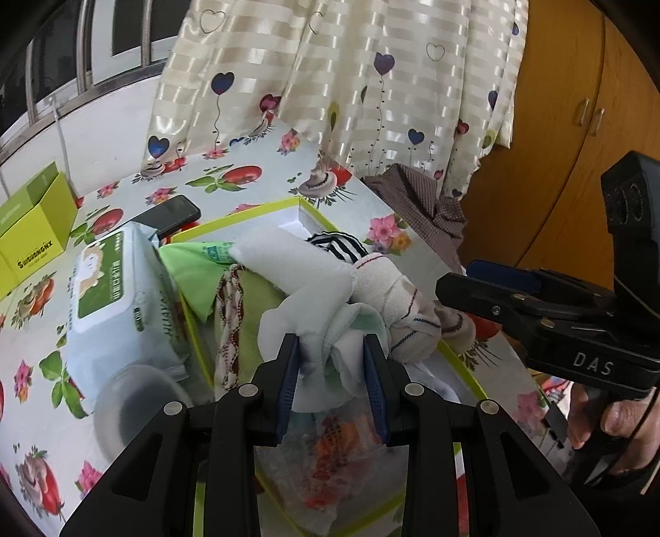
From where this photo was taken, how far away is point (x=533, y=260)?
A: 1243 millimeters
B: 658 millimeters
B: 658 millimeters
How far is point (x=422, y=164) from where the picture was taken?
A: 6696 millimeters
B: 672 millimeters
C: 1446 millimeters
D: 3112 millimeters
B: 672 millimeters
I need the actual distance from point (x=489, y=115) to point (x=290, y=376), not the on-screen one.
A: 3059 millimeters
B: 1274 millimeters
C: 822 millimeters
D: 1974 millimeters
C: 822 millimeters
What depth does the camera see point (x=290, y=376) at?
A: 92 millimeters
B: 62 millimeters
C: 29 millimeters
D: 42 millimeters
A: 92 millimeters
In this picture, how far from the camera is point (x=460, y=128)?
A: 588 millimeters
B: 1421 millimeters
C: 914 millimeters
A: 588 millimeters
